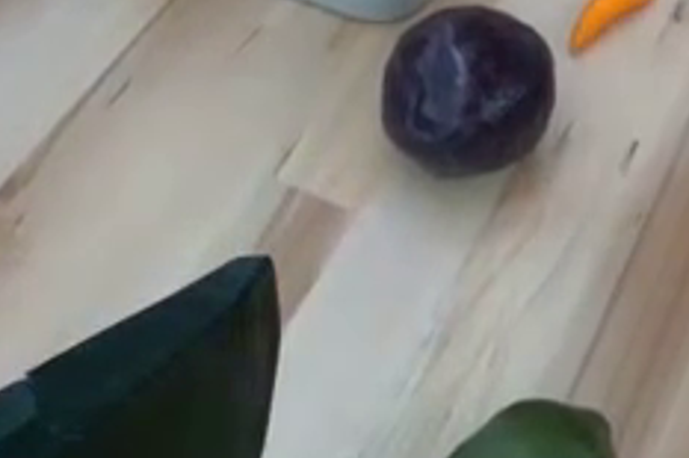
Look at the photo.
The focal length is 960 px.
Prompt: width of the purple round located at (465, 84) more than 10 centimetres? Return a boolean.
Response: False

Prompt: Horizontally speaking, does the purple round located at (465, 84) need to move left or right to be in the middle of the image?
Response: left

